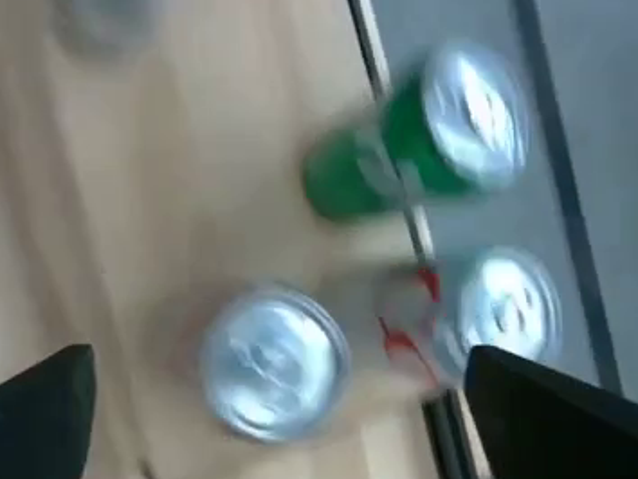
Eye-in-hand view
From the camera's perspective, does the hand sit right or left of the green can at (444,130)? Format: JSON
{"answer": "left"}
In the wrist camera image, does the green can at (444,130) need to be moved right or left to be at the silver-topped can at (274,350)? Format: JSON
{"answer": "left"}
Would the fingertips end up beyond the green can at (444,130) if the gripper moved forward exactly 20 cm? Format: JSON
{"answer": true}
